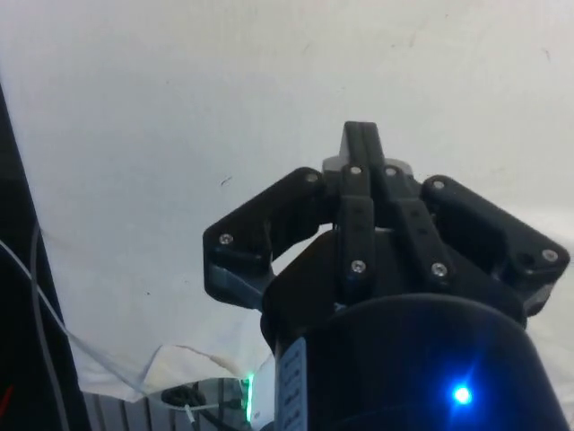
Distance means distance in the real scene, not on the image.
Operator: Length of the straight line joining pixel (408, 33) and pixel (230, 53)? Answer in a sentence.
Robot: The real-world distance between pixel (408, 33) and pixel (230, 53) is approximately 17.1cm.
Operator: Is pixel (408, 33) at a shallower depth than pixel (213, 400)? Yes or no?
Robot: Yes
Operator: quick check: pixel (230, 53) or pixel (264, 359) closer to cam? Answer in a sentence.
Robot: Pixel (230, 53) and pixel (264, 359) differ in depth, and the closer of them is pixel (230, 53).
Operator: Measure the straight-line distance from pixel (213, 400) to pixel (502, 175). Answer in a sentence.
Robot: Pixel (213, 400) and pixel (502, 175) sit about 55.6cm from each other.
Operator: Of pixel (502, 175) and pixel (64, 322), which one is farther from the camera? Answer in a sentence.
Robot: Of the pair pixel (64, 322) and pixel (502, 175), the one farther out is pixel (64, 322).
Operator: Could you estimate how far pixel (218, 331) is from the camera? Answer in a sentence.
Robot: The distance between the lens and pixel (218, 331) is 77.9cm.
